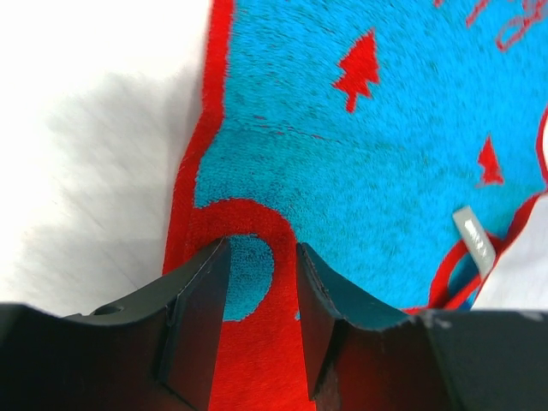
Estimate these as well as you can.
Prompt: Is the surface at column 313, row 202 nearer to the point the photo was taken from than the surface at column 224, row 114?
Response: no

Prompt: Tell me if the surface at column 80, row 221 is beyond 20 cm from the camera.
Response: no

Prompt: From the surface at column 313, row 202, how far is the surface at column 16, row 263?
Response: 12.5 cm

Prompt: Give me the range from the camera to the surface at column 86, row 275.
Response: 13.0 cm

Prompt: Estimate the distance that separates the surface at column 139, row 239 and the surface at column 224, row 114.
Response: 6.1 cm

